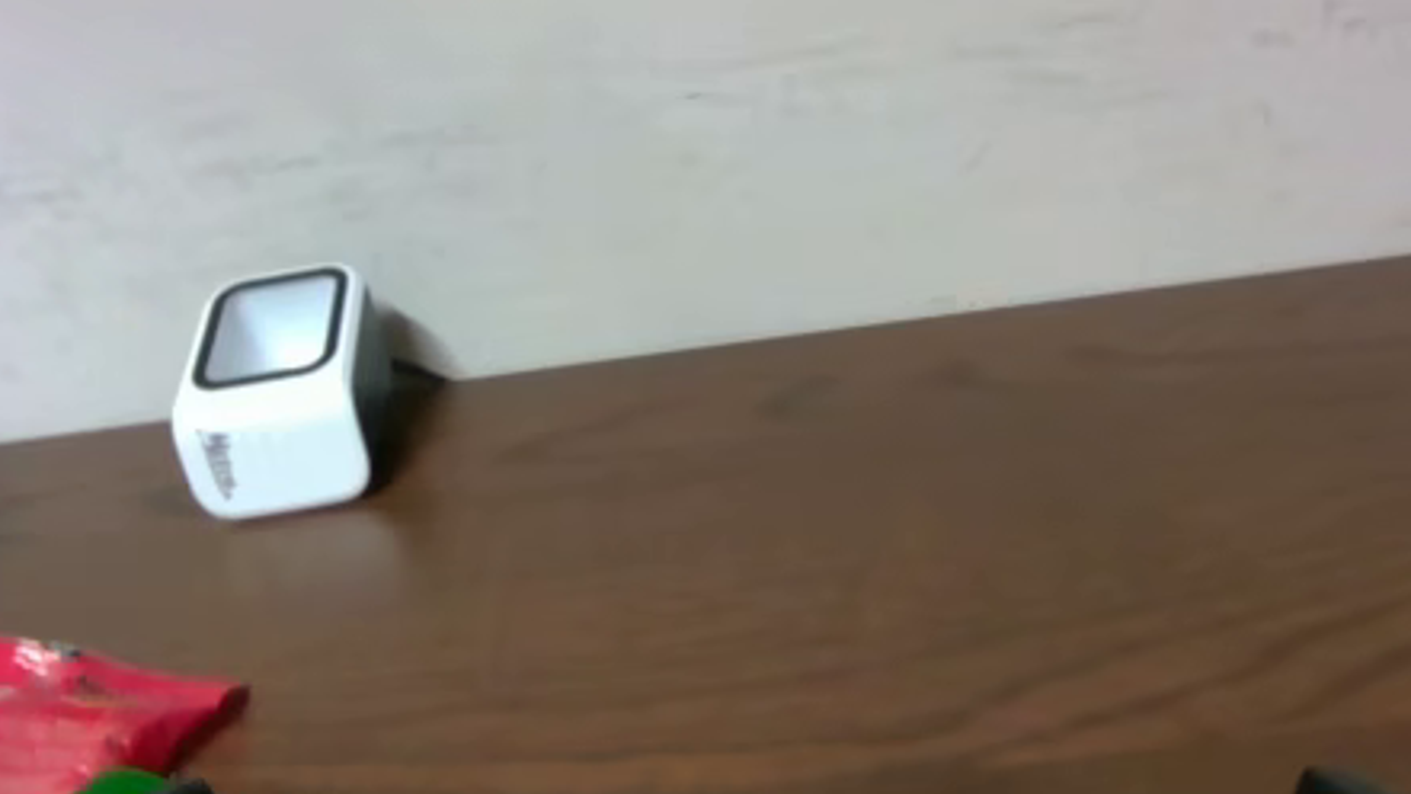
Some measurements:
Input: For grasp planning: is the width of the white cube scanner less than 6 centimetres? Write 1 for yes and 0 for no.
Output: 0
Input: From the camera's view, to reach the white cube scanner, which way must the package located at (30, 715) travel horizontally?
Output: right
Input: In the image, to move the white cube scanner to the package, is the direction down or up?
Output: down
